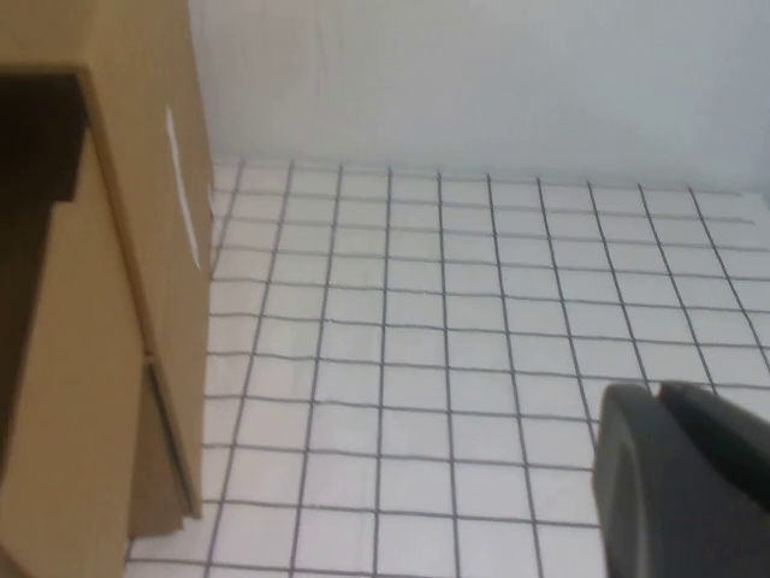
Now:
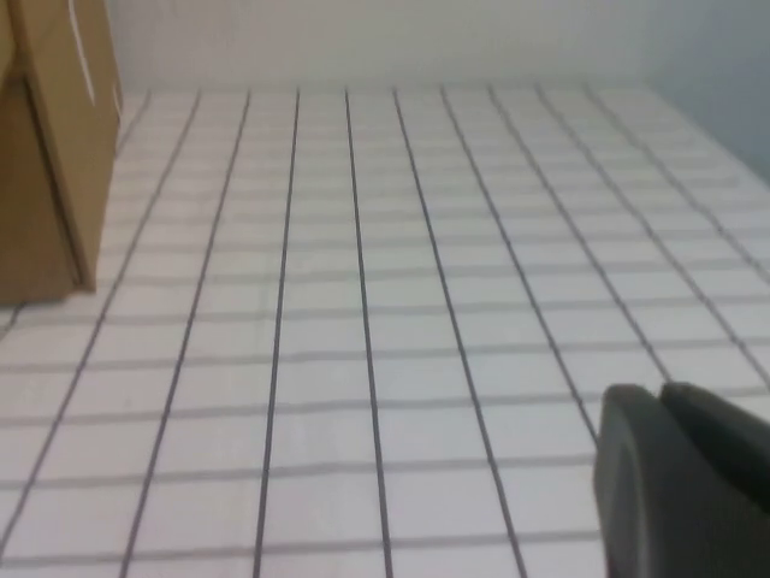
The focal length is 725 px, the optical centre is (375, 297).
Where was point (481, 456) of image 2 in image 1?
out of view
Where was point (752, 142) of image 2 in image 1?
out of view
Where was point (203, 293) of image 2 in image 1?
[303, 521]
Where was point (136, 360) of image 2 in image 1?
out of view
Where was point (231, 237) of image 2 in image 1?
[328, 433]
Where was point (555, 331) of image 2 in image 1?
out of view
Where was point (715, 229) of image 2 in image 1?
out of view
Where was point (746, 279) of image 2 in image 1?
out of view
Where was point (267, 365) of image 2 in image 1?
out of view
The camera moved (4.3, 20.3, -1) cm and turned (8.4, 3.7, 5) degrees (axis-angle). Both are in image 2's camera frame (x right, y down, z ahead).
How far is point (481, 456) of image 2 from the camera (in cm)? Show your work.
Match in image 1: out of view, so can't triangulate
Estimated depth ≈ 31.1 cm
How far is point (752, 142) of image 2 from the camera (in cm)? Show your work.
Match in image 1: out of view, so can't triangulate
Estimated depth ≈ 78.2 cm
